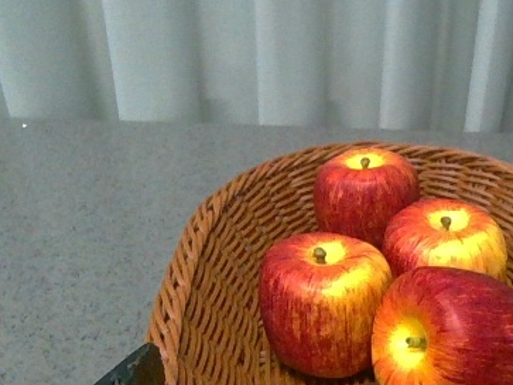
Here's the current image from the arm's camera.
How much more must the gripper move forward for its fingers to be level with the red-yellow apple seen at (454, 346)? Approx. 91 millimeters.
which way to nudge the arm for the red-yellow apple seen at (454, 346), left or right Right.
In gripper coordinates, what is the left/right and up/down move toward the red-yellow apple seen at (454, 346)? Right 36 millimeters, then down 80 millimeters.
